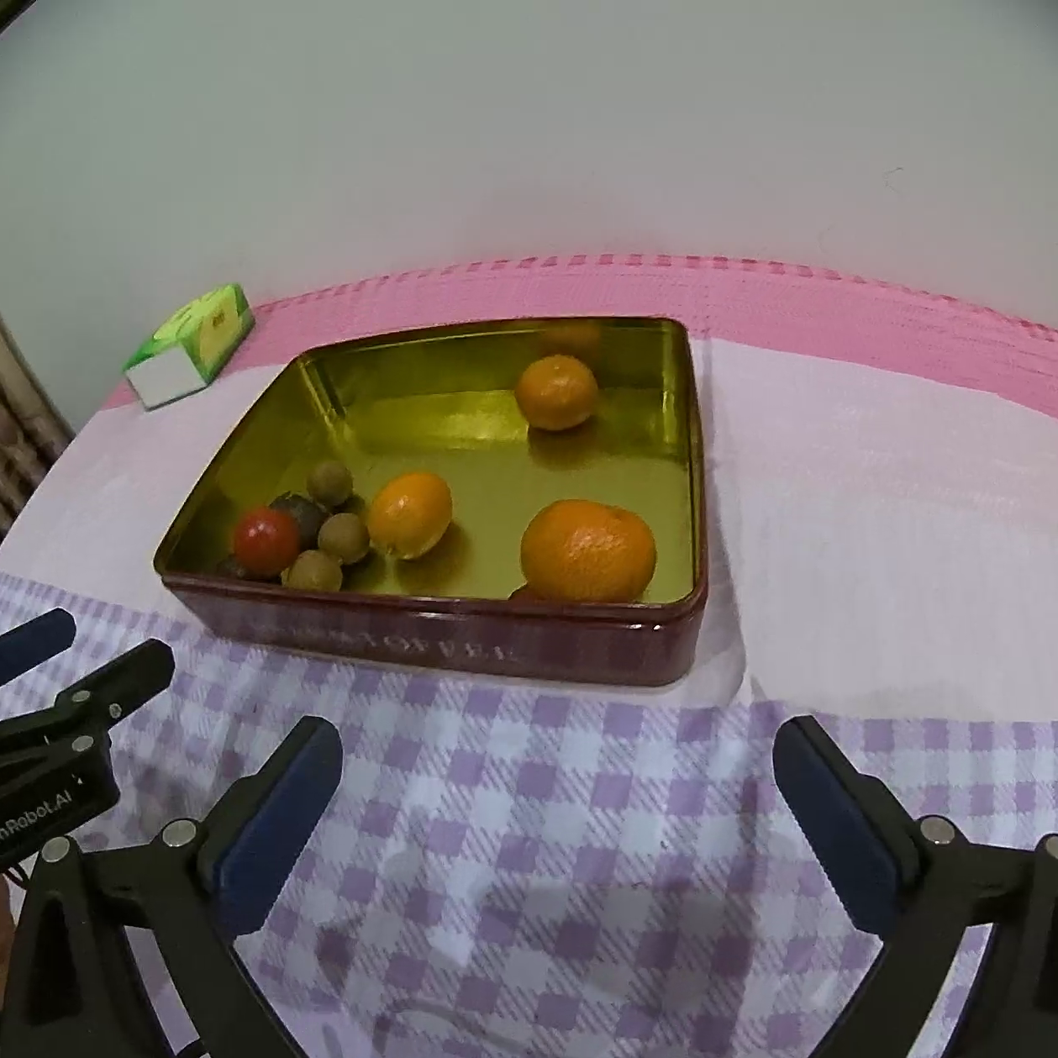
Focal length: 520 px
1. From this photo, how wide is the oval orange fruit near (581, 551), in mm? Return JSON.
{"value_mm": 40}
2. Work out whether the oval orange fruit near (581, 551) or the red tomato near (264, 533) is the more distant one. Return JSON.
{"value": "red tomato"}
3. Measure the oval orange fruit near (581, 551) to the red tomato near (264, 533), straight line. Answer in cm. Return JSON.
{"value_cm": 14.3}
